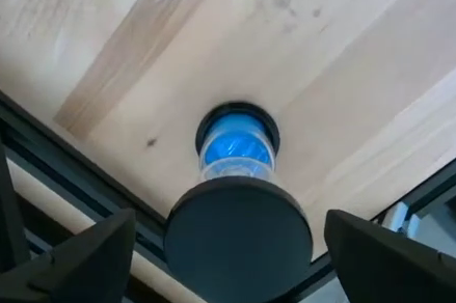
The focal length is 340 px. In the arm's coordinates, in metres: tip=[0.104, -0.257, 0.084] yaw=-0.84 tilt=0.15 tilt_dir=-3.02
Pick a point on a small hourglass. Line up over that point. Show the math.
Small hourglass: pixel (237, 152)
Going straight down, the gripper lands at: (229, 221)
Gap right in the picture ≈ 0.004 m
Gap up in the picture ≈ -0.003 m
Picture right, in the arm's axes = (cos(yaw), sin(yaw)) = (cos(-0.84), sin(-0.84)) = (0.667, -0.745)
Picture up, in the arm's axes = (-sin(yaw), cos(yaw)) = (0.745, 0.667)
Move = gap right × picture right + gap up × picture up = 0.004 × (0.667, -0.745) + (-0.003) × (0.745, 0.667) = (0.000, -0.005) m
New position = tip + move = (0.104, -0.257) + (0.000, -0.005) = (0.104, -0.262) m
Length of the move = √(0.000² + (-0.005)²) = 0.005 m
Lined up to begin with (within 0.02 m)? 0.005 < 0.02, so yes
